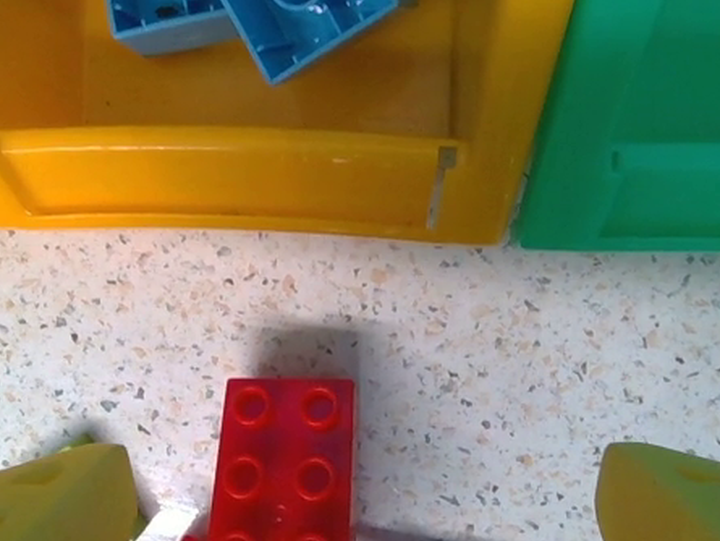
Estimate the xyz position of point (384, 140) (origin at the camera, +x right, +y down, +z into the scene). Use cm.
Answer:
(0.5, -2.5, 12.2)

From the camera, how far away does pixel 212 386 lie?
0.174 metres

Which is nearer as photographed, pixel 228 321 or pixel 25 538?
pixel 25 538

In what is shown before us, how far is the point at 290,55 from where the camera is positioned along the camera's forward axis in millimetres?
131

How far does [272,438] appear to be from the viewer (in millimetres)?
149

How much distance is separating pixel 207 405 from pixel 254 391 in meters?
0.030

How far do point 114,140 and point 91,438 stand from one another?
94 mm

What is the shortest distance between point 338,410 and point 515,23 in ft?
0.308

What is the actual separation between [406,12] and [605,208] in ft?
0.247

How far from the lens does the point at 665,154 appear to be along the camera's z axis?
11.5cm

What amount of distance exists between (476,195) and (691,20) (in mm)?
84

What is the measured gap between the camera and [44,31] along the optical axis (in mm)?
148

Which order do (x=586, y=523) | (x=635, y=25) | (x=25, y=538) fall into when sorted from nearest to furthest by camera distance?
(x=25, y=538) < (x=635, y=25) < (x=586, y=523)

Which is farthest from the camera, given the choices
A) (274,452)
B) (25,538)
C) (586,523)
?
(586,523)

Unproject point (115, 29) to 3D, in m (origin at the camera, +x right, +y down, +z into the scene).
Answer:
(-0.055, -0.054, 0.139)

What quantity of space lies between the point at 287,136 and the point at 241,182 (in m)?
0.015

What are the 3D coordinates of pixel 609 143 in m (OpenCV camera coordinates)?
(0.043, -0.022, 0.108)

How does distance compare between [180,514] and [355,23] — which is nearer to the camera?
[355,23]

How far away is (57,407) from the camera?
17.8 centimetres

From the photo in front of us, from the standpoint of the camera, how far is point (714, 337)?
164 mm

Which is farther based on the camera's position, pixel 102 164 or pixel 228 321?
pixel 228 321

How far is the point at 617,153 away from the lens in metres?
0.115

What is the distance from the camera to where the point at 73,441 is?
17.9 centimetres
